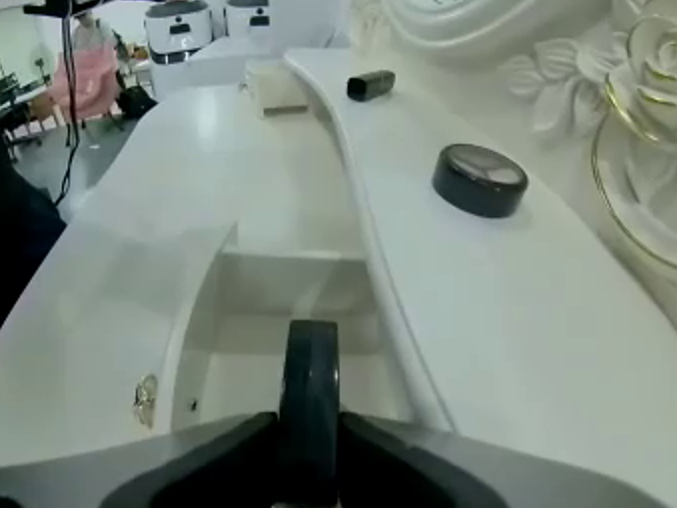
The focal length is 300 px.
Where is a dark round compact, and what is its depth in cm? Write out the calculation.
Position in the image: (306, 399)
Endpoints: (278, 417), (338, 417)
Size in pixels = 338 - 278 = 60 px
Physical size ≈ 2.3 cm
Distance = focal length · physical size / size in pixels = 300 · 2.3 / 60 = 11.5 cm
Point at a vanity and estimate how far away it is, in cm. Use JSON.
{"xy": [552, 345], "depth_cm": 9.0}
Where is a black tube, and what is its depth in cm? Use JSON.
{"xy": [370, 81], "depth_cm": 25.2}
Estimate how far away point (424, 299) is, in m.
0.104
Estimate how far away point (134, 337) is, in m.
0.187
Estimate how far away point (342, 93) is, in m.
0.279
